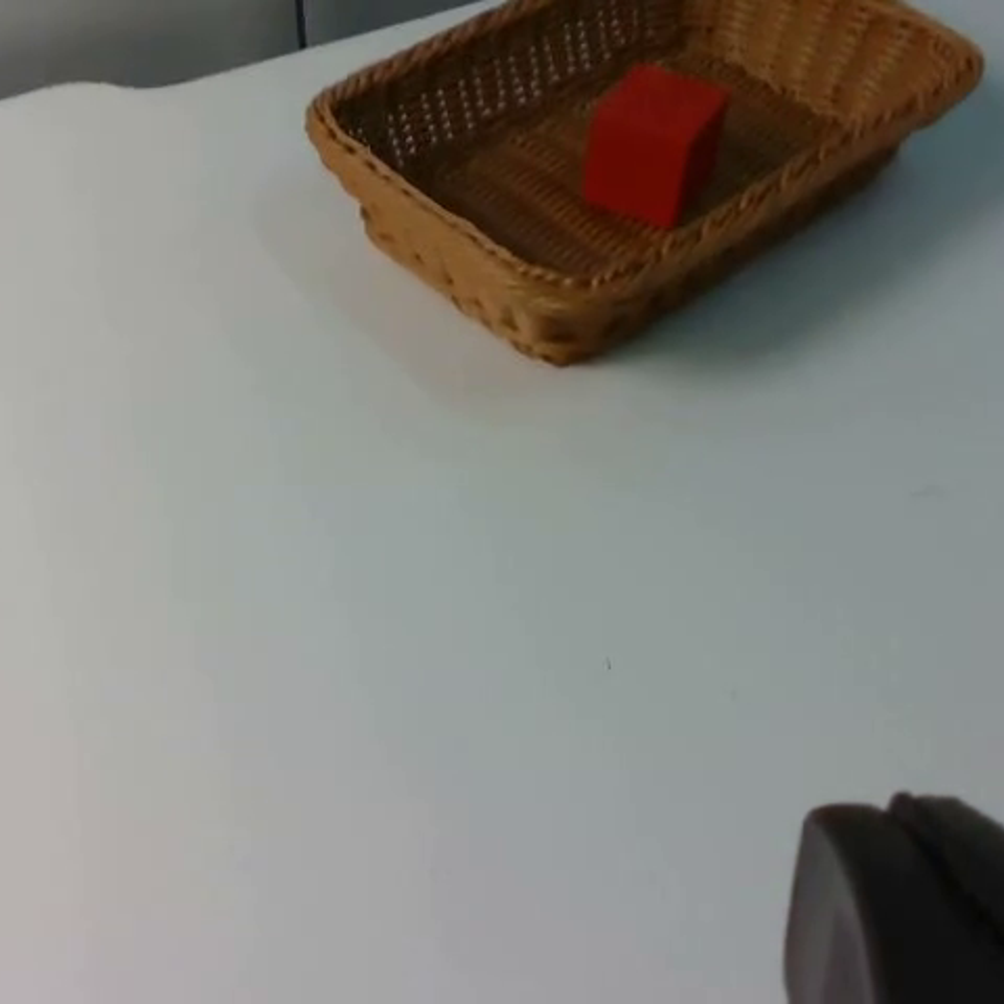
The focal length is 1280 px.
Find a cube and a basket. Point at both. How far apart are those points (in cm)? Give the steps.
Cube: pixel (653, 145), depth: about 59.2 cm
Basket: pixel (486, 283), depth: about 54.4 cm
Difference in the image plane: about 10.7 cm
Depth difference = 59.2 - 54.4 = 4.8 cm
Total distance = sqrt(difference in the image plane^2 + depth difference^2) = sqrt(10.7^2 + 4.8^2) = 11.7 cm
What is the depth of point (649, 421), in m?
0.557
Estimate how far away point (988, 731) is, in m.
0.458
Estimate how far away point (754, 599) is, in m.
0.497
